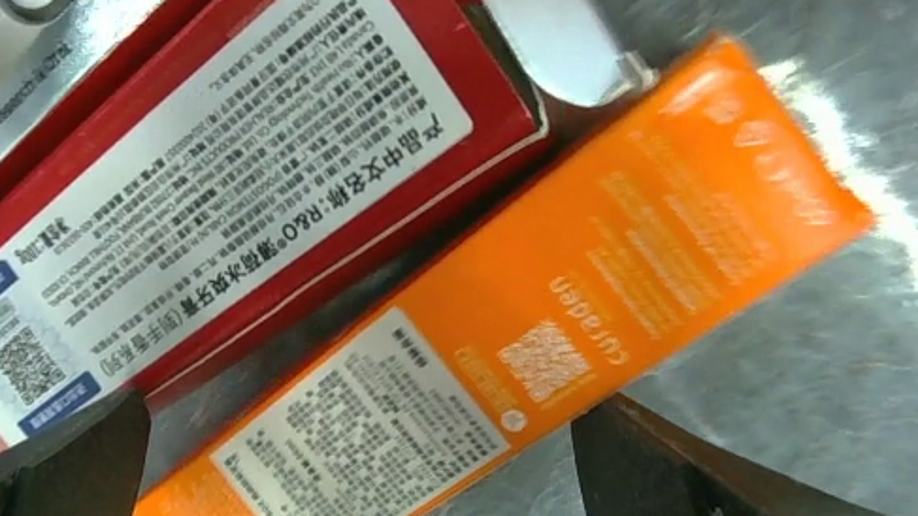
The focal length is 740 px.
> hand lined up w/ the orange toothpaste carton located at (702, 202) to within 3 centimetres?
nope
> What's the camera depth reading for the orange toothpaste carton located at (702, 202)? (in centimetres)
11.6 centimetres
